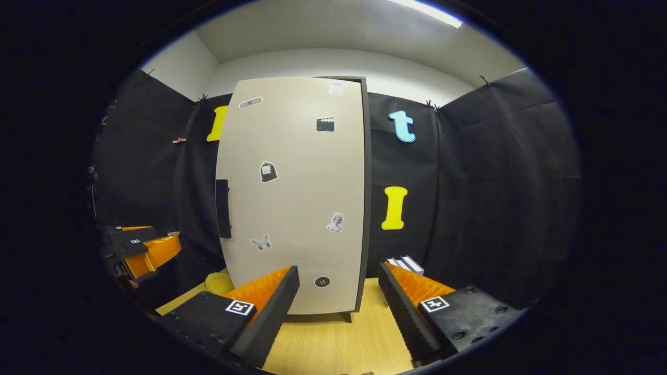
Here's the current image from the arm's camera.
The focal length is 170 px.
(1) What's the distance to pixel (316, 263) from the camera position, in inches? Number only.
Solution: 13.6
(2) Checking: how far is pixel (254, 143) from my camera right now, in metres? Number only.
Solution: 0.301
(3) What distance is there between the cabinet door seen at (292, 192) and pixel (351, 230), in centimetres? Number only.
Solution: 16.1
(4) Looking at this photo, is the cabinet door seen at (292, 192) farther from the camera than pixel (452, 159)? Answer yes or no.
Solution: no
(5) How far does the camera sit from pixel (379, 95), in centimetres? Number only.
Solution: 95.2
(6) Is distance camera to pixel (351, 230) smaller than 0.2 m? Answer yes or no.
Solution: no
